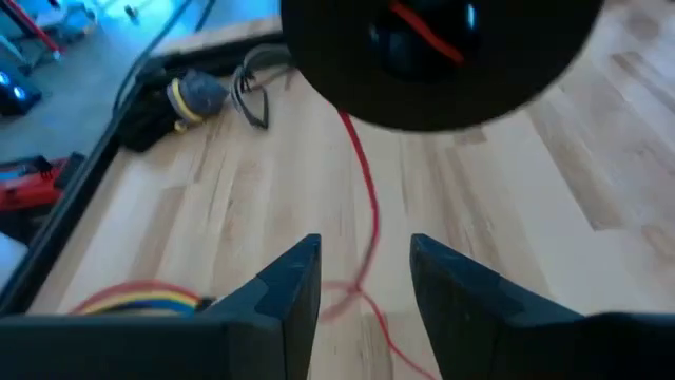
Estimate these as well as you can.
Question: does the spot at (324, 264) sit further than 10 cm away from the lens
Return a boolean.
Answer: true

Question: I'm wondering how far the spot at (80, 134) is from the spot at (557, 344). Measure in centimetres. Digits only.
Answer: 289.5

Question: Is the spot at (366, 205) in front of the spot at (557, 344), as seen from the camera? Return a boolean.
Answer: false

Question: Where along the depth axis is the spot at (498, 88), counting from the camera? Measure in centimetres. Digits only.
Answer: 8.5

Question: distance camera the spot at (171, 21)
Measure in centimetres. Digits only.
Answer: 327.9

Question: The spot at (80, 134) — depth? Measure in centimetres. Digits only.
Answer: 228.9

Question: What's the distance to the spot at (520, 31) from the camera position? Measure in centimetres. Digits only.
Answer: 7.2

